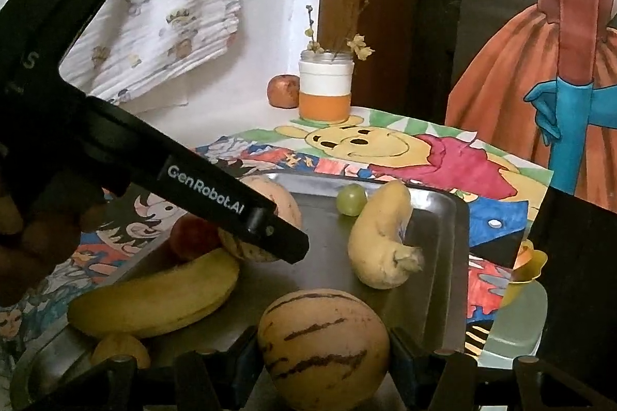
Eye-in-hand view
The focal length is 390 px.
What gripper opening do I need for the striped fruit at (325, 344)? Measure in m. 0.041 meters
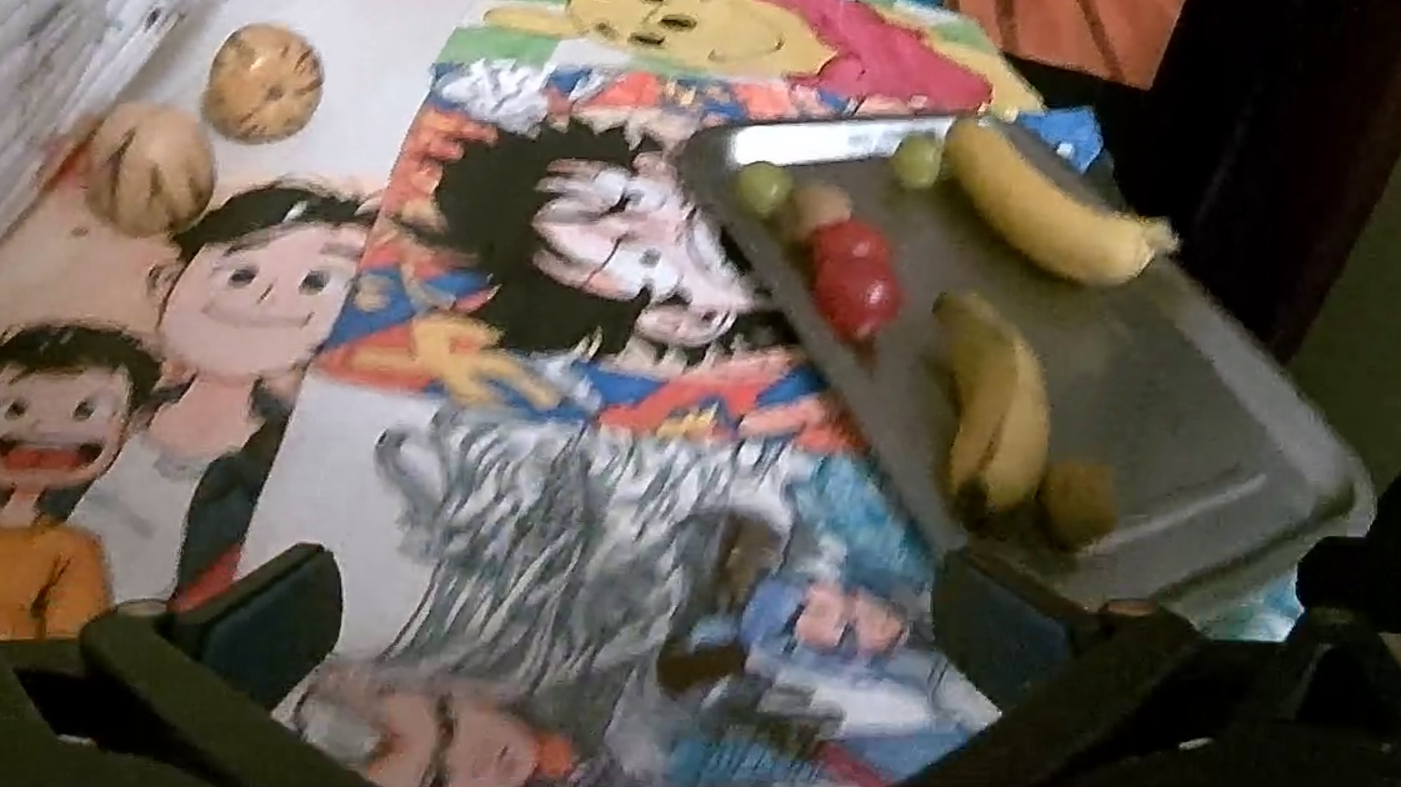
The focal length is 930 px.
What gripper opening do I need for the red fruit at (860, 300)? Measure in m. 0.032 meters
